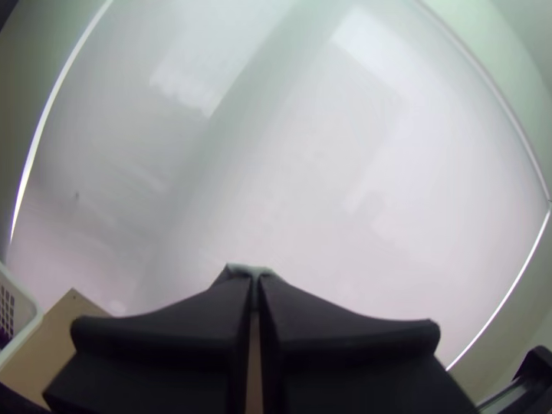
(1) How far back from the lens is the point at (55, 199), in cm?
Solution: Around 57.9 cm
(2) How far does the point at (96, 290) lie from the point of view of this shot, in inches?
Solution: Around 25.3 in
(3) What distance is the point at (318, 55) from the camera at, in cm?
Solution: Around 59.2 cm
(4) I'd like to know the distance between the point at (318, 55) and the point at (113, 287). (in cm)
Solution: Around 86.1 cm
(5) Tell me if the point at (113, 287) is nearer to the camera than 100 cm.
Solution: Yes
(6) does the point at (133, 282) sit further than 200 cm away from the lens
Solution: No
